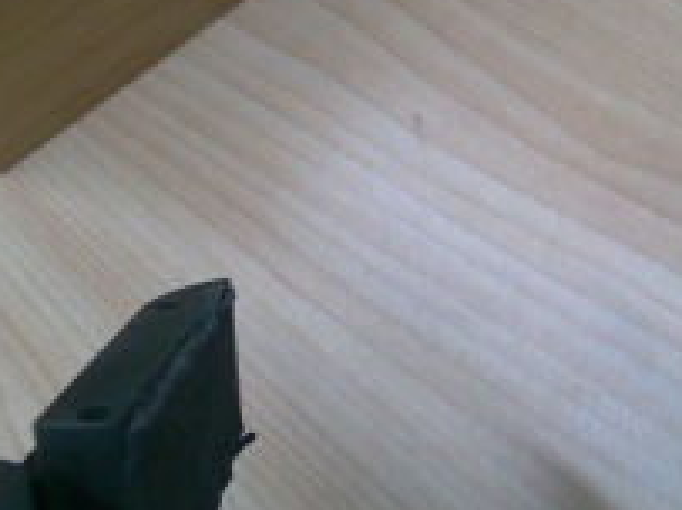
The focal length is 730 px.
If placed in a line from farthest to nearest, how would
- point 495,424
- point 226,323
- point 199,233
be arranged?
point 199,233 → point 495,424 → point 226,323

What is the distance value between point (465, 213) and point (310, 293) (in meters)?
0.035

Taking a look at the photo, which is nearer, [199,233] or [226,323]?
[226,323]

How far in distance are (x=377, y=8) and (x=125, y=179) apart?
73mm

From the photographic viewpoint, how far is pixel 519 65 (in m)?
0.167

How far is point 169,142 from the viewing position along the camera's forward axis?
0.158 m

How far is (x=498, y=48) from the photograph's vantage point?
0.170 m

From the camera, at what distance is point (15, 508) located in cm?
6.1

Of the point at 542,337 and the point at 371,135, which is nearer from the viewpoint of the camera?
the point at 542,337

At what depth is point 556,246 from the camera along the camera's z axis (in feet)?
0.466

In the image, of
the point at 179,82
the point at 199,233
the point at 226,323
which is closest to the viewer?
the point at 226,323

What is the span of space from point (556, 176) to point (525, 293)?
0.029m

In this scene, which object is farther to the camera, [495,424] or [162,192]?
[162,192]

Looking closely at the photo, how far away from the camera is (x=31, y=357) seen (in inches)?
5.26

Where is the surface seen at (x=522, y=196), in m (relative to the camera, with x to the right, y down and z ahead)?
(0.038, -0.012, 0.148)

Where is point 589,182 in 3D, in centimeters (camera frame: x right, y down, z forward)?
(5.2, -1.5, 15.0)

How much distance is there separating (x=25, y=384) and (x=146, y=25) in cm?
7.8

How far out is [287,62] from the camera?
0.169m

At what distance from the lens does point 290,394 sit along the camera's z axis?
12.9cm

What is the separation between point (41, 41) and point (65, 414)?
0.100 meters

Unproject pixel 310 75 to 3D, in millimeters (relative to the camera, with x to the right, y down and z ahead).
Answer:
(-6, -40, 167)

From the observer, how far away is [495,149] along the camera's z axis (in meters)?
0.155

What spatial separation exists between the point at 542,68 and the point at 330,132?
5.2 centimetres
